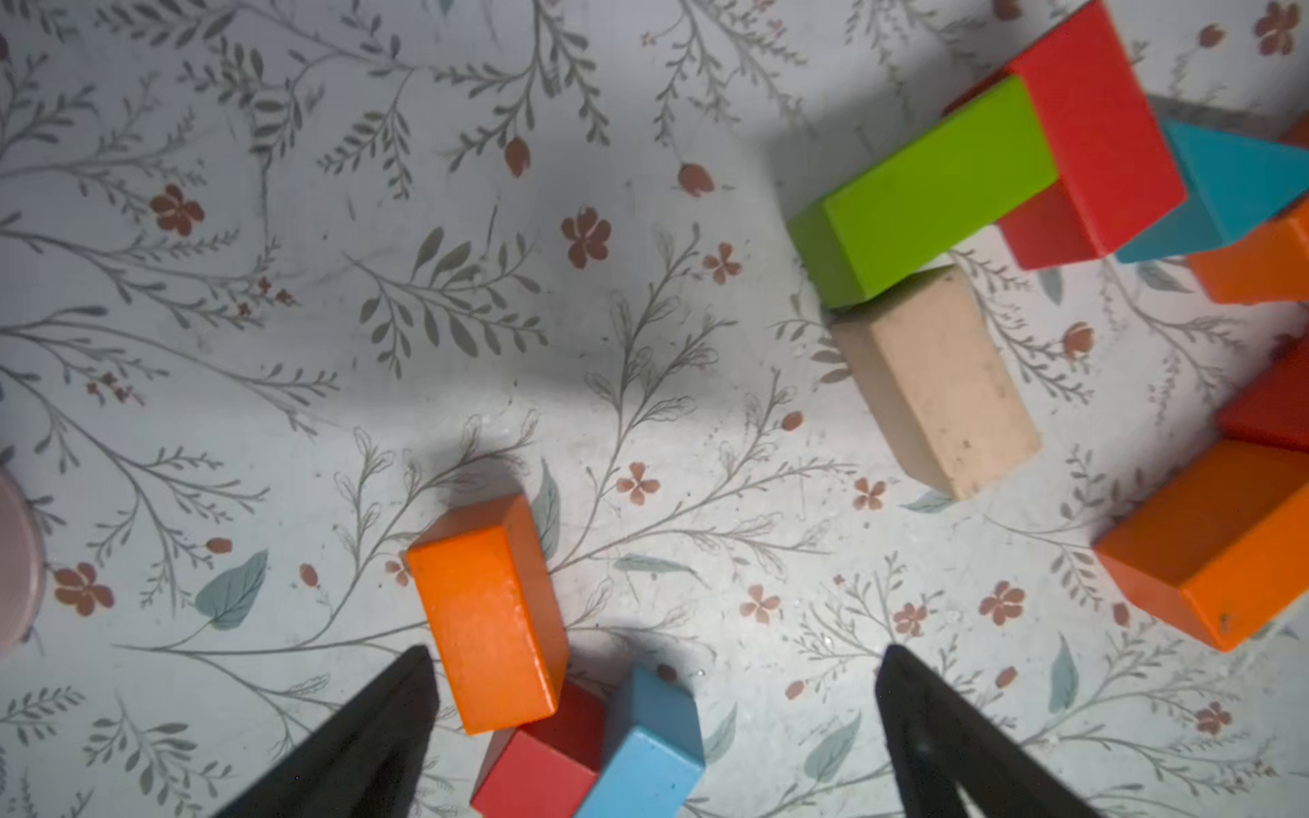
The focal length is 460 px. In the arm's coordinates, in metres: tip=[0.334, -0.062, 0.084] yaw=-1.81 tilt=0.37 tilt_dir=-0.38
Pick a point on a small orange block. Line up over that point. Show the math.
Small orange block: pixel (474, 557)
Where the gripper would land: (643, 538)
Offset right in the picture: about -0.050 m
Offset up in the picture: about 0.006 m (measured parallel to the ground, though from here the point appears below the landing spot)
Picture right, in the arm's axes = (cos(yaw), sin(yaw)) = (cos(-1.81), sin(-1.81)) = (-0.237, -0.972)
Picture up, in the arm's axes = (-sin(yaw), cos(yaw)) = (0.972, -0.237)
Move = offset right * picture right + offset up * picture up = -0.050 * (-0.237, -0.972) + 0.006 * (0.972, -0.237) = (0.018, 0.047) m
Goal = tip + move = (0.334, -0.062) + (0.018, 0.047) = (0.352, -0.015) m
Length of the move = sqrt(0.018^2 + 0.047^2) = 0.050 m
Lined up before moving (within 0.02 m)? 0.050 >= 0.02, so no
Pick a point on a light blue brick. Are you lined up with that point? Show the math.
Light blue brick: pixel (652, 771)
Where the gripper would land: (643, 538)
Offset right in the picture: about 0.002 m
Offset up in the picture: about -0.062 m
Picture right, in the arm's axes = (cos(yaw), sin(yaw)) = (cos(-1.81), sin(-1.81)) = (-0.237, -0.972)
Picture up, in the arm's axes = (-sin(yaw), cos(yaw)) = (0.972, -0.237)
Move = offset right * picture right + offset up * picture up = 0.002 * (-0.237, -0.972) + (-0.062) * (0.972, -0.237) = (-0.061, 0.013) m
Goal = tip + move = (0.334, -0.062) + (-0.061, 0.013) = (0.273, -0.049) m
Length of the move = sqrt((-0.061)^2 + 0.013^2) = 0.062 m
Lined up (within 0.02 m)? 0.062 >= 0.02, so no
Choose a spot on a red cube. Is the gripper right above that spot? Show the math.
Red cube: pixel (1120, 185)
Where the gripper would land: (643, 538)
Offset right in the picture: about 0.131 m
Offset up in the picture: about 0.103 m
Picture right, in the arm's axes = (cos(yaw), sin(yaw)) = (cos(-1.81), sin(-1.81)) = (-0.237, -0.972)
Picture up, in the arm's axes = (-sin(yaw), cos(yaw)) = (0.972, -0.237)
Move = offset right * picture right + offset up * picture up = 0.131 * (-0.237, -0.972) + 0.103 * (0.972, -0.237) = (0.069, -0.152) m
Goal = tip + move = (0.334, -0.062) + (0.069, -0.152) = (0.403, -0.214) m
Length of the move = sqrt(0.069^2 + (-0.152)^2) = 0.167 m
Lined up (within 0.02 m)? 0.167 >= 0.02, so no
